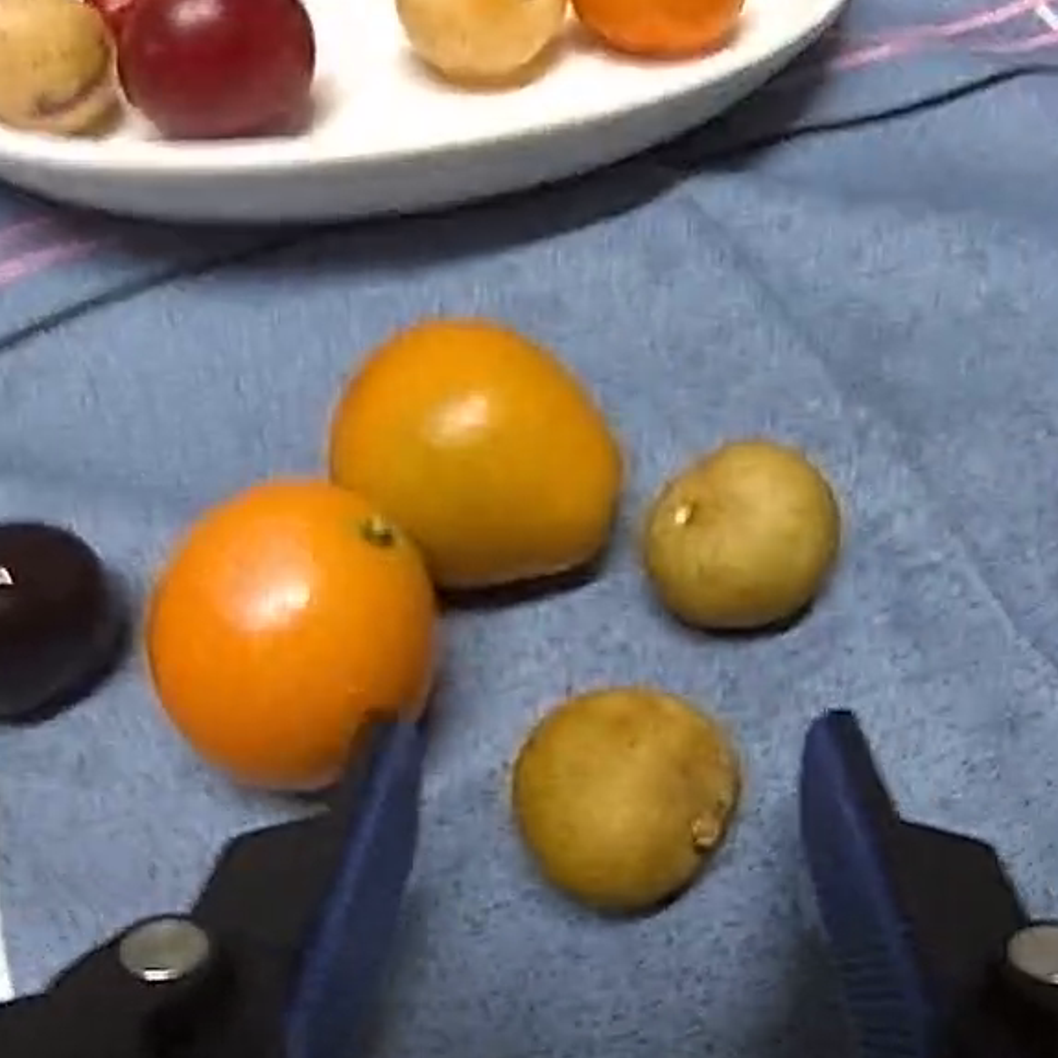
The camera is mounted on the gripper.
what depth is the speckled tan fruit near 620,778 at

12.3 centimeters

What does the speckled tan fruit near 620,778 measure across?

2.6 centimeters

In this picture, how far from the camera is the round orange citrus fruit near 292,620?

12.5 centimeters

